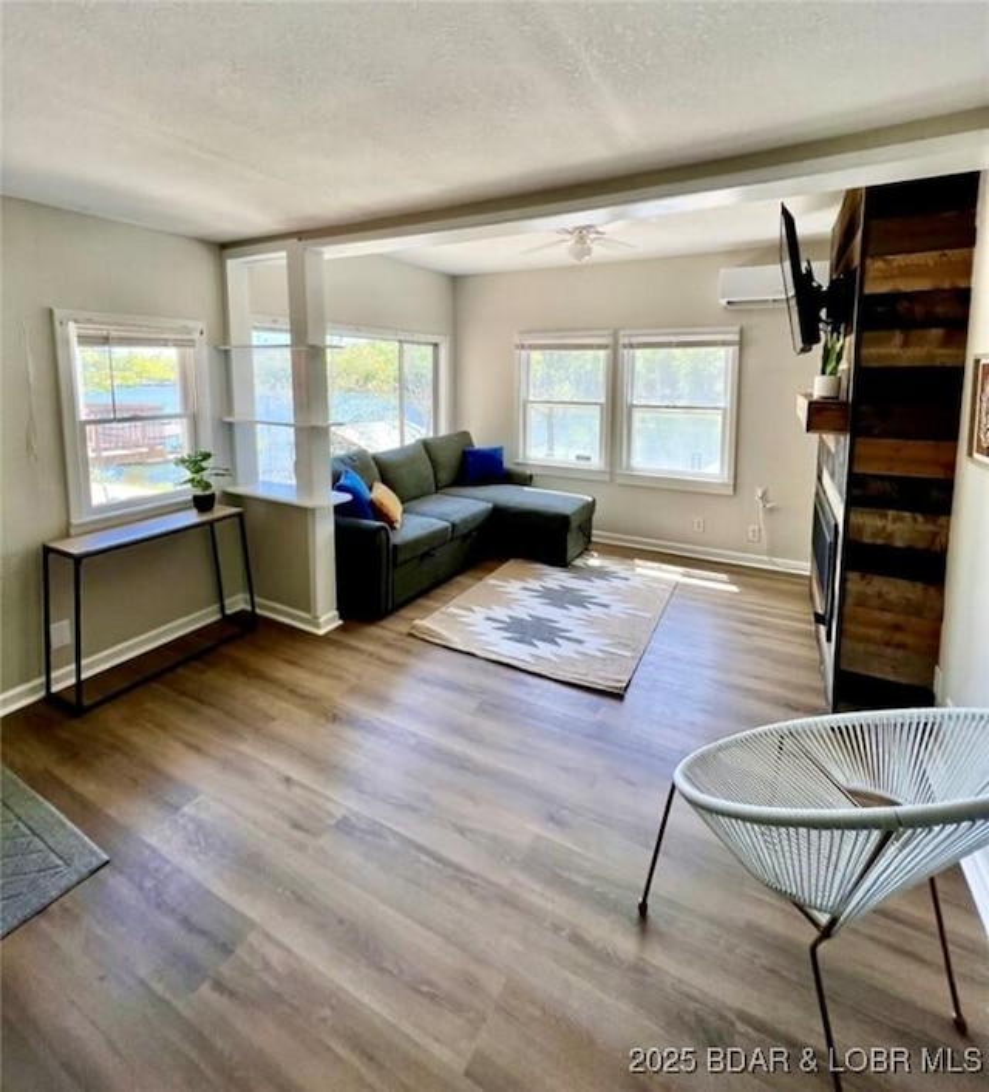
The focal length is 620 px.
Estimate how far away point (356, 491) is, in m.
4.074
